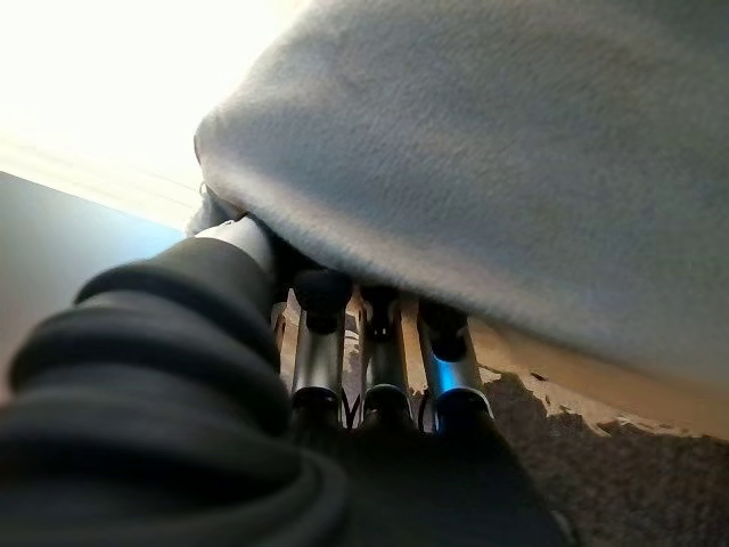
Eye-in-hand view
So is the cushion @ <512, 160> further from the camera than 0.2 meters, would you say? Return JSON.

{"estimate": false}

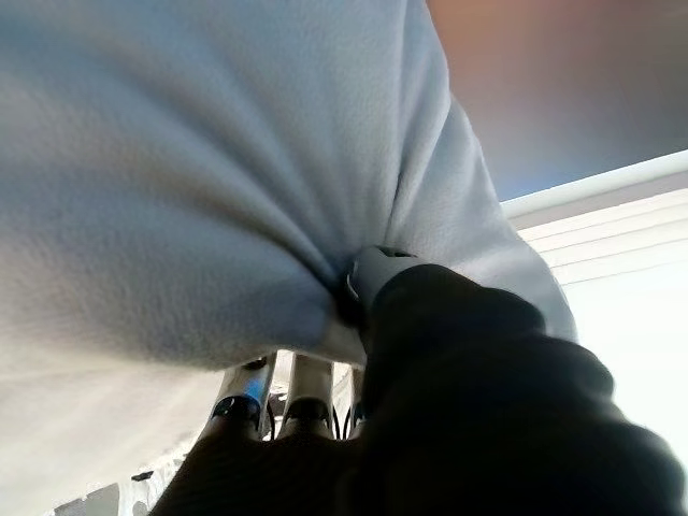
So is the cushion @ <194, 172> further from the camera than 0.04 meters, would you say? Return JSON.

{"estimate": true}

